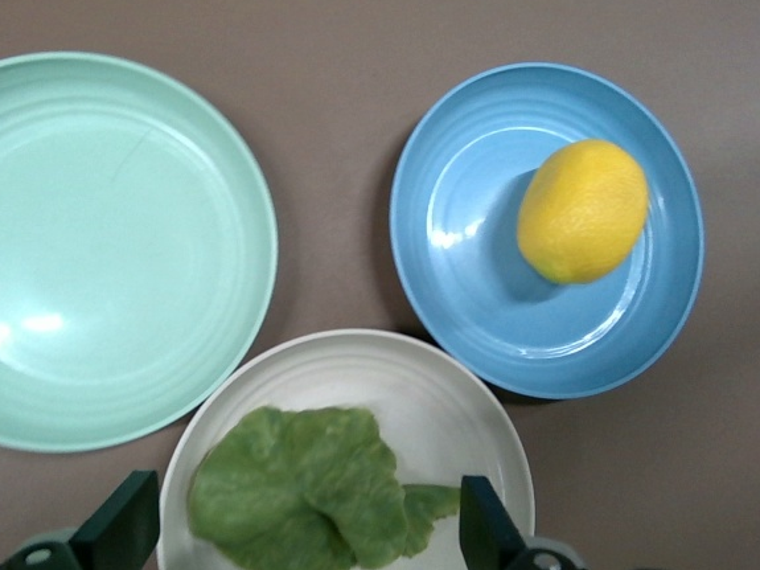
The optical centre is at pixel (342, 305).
what's the x/y/z offset of the lemon from the fingertips in m? camera axes: x right, y down, z forward
(0.133, -0.115, 0.093)
